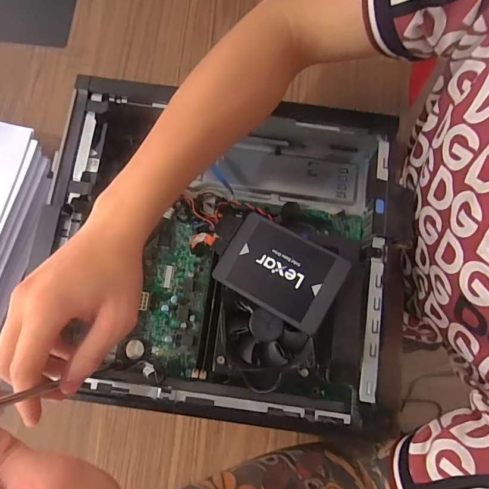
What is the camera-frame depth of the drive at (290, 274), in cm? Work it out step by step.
Edges: (228, 242), (334, 300)
Actual size across the view ~ 10.2 cm
Apparent size = sqrt((334 - 228)**2 + (300 - 242)**2) = 121 px
Focal length ~ 380 px
Depth = focal length * actual size / apparent size = 380 * 10.2 / 121 = 32.0 cm
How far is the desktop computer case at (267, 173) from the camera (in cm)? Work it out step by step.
Edges: (36, 234), (407, 234)
Actual size across the view ~ 36.8 cm
Apparent size = 407 - 36 = 371 px
Depth = focal length * actual size / apparent size = 380 * 36.8 / 371 = 37.7 cm
